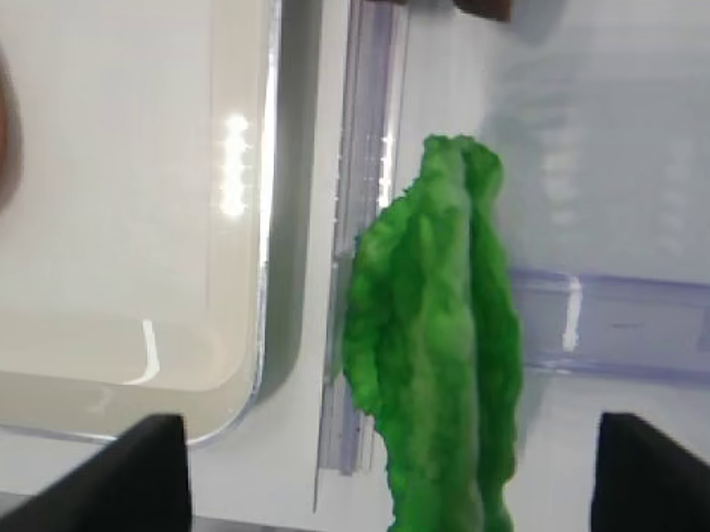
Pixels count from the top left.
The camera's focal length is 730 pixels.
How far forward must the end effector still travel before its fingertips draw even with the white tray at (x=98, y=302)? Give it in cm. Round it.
13 centimeters
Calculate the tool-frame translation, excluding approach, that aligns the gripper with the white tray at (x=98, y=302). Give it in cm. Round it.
left by 10 centimeters / down by 2 centimeters
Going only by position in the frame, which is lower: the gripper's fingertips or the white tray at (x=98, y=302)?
the gripper's fingertips
